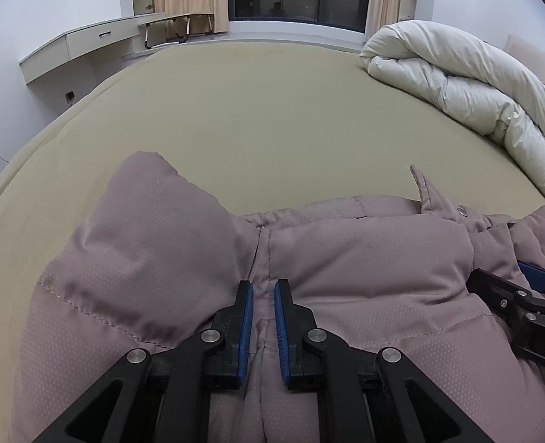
Question: Could you work out the distance between the surface at (x=234, y=205) and the surface at (x=445, y=142), in cm? Just the number.
Answer: 42.2

Question: Depth check: is the surface at (x=234, y=205) in front of the surface at (x=333, y=370) from the camera's point of view?
Answer: no

Question: How far are the surface at (x=248, y=424) and the surface at (x=138, y=309) from each other, in cm? Just the number.
Answer: 6.6

Question: does the camera sit more than 7 cm from the surface at (x=138, y=309)
Answer: yes

Question: How far into the scene is the surface at (x=445, y=142), counting from the camera, in cm? Just the number.
Answer: 35.4

